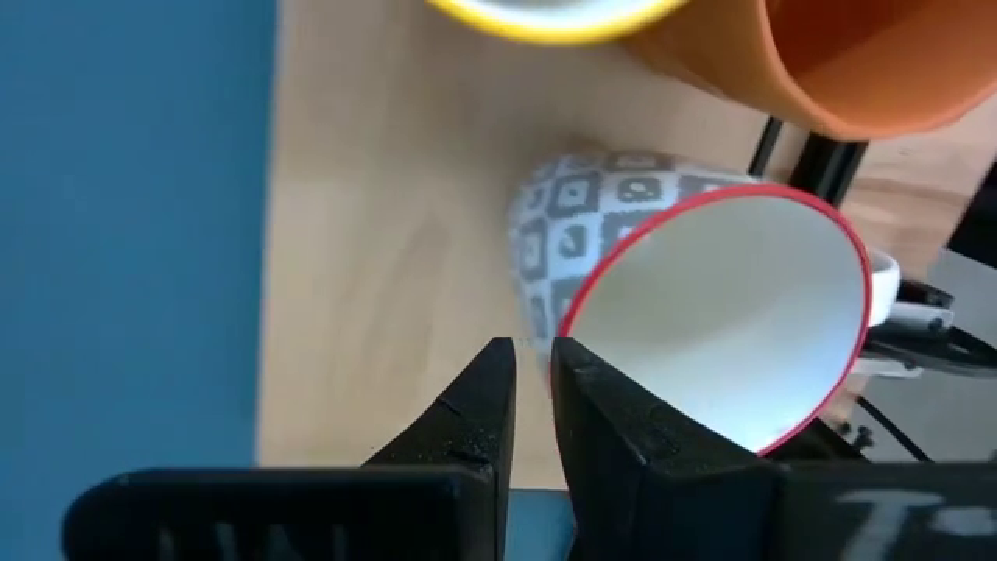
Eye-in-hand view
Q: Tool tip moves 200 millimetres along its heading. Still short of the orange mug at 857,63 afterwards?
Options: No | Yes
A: No
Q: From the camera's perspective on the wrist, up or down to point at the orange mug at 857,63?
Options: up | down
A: up
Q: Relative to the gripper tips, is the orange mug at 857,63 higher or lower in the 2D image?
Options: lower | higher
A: higher
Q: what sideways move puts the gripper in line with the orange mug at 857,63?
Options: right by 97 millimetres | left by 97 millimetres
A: right by 97 millimetres
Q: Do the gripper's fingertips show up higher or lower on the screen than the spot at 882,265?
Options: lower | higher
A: lower
